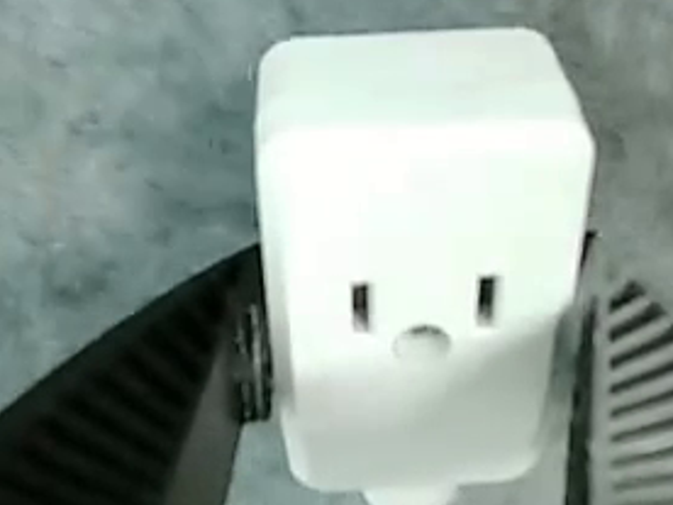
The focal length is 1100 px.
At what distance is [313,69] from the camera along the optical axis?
0.110 meters

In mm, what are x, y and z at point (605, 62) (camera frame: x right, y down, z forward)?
(34, -24, 137)

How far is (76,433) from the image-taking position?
3.92 inches

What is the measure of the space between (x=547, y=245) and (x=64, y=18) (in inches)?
2.46

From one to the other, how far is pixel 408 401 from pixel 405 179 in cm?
3.0

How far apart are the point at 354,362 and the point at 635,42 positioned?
54 millimetres

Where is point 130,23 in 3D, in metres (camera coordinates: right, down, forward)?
(-0.025, -0.027, 0.130)

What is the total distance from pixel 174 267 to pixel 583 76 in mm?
60

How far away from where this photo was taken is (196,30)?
0.429ft

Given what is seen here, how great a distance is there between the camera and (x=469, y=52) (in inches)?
4.37

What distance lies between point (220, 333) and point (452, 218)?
0.089ft

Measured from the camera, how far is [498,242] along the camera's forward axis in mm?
110

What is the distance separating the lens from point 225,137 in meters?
0.140

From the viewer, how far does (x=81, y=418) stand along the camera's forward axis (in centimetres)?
10.1

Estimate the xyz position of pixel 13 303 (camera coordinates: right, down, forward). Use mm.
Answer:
(-44, 7, 153)

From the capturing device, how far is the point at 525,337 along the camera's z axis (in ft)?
0.387

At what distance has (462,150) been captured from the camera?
0.338ft
